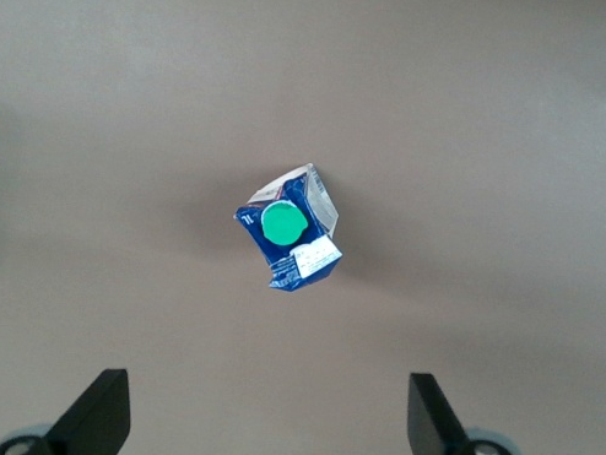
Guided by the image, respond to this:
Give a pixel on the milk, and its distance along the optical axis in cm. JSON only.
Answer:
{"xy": [287, 229], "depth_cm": 36.1}

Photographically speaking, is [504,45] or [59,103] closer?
[504,45]

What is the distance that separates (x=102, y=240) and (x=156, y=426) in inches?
9.78

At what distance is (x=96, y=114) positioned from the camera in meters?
0.548

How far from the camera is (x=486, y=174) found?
1.761 feet

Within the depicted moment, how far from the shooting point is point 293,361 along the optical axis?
590 mm

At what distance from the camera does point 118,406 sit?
0.145 metres

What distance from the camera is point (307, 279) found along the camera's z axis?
1.233 ft

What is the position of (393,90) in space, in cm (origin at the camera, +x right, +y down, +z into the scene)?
(10.1, -15.4, 52.5)

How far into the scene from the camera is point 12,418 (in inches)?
24.60

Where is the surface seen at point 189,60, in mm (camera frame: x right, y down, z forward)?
(-129, -189, 531)

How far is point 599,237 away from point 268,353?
1.357 ft

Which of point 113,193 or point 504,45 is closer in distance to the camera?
point 504,45

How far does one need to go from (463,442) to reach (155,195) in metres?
0.503

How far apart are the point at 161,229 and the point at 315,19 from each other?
30.2 centimetres

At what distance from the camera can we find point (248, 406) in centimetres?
60.4

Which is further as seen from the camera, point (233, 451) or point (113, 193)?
point (233, 451)

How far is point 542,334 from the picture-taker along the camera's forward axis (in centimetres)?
56.7
